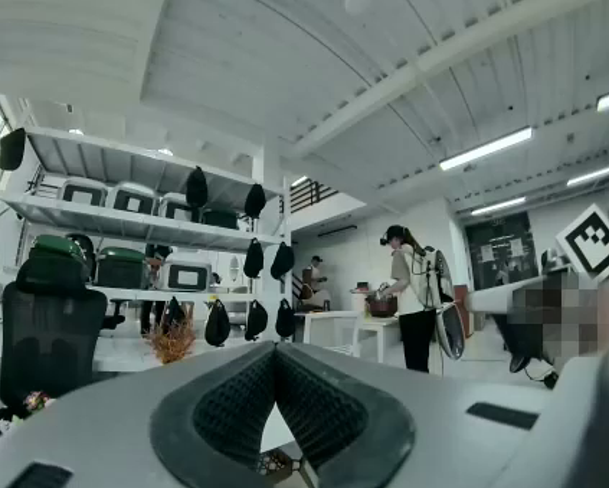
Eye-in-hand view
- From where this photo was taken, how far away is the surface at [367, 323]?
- about 188 cm
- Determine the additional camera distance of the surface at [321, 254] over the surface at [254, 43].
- about 431 cm
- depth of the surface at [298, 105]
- about 206 cm
